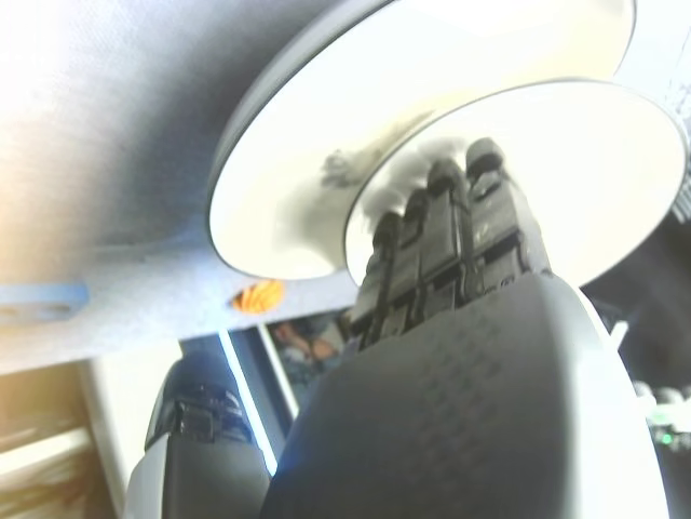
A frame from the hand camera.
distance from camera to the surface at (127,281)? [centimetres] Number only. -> 18.6
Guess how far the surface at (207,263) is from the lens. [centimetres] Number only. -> 20.7
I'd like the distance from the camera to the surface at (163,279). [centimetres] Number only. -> 20.1
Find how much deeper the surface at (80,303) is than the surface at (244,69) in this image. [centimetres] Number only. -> 6.2
